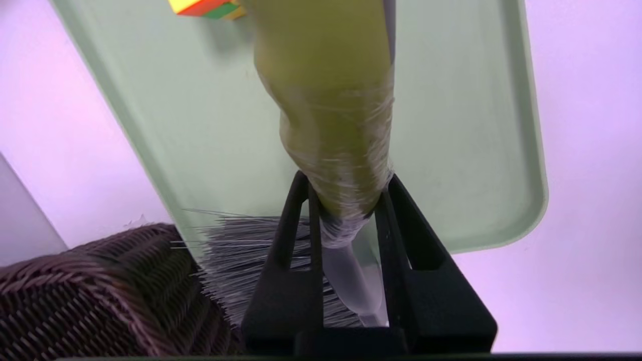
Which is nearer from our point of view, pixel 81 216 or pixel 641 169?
pixel 641 169

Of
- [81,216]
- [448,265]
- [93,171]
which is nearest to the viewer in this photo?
[448,265]

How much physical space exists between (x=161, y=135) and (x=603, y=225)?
31.2cm

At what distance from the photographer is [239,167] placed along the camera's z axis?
0.809 ft

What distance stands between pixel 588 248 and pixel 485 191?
0.08 metres

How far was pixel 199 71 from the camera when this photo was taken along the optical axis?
0.732 ft

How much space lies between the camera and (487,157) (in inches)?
7.83

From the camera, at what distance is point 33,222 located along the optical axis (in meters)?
0.32

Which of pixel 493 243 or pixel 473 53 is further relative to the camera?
pixel 493 243

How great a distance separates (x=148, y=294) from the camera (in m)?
0.21

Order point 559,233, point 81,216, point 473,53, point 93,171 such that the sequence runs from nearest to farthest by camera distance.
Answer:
point 473,53
point 559,233
point 93,171
point 81,216

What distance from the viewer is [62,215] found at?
1.084 ft

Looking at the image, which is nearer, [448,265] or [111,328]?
[448,265]

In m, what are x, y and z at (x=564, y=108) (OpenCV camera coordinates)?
(0.137, -0.042, 0.179)

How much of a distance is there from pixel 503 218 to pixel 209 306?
0.806ft

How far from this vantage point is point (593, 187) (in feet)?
0.63

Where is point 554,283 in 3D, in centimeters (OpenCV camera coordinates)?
(16.3, 7.0, 22.3)

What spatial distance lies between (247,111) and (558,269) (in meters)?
0.24

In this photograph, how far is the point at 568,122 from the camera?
7.15 inches

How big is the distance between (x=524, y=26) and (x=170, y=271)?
0.28 meters

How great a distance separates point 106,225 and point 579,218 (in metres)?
0.40

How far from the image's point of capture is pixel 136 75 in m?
0.24

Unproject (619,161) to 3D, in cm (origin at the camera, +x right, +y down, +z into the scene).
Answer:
(17.1, -1.2, 18.3)
